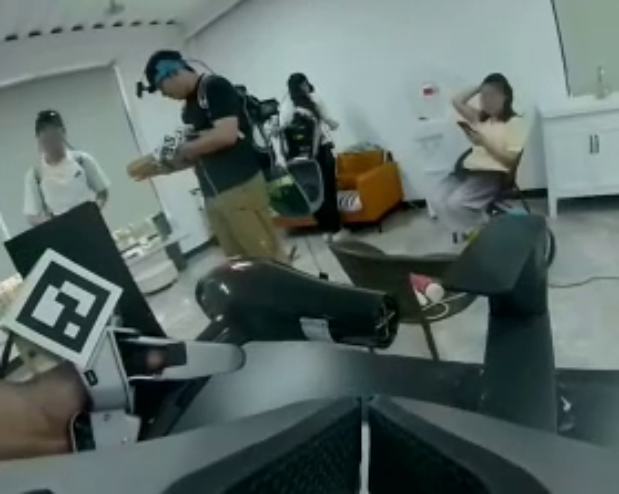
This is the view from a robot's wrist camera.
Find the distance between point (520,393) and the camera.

Its depth is about 0.16 metres.

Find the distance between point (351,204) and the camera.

Its depth is about 2.79 metres.

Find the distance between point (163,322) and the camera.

Its depth is about 2.63 metres.

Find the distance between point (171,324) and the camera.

Its depth is about 2.55 metres.

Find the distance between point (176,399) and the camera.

Its depth is about 0.29 metres.

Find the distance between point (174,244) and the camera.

Its depth is about 3.57 metres.

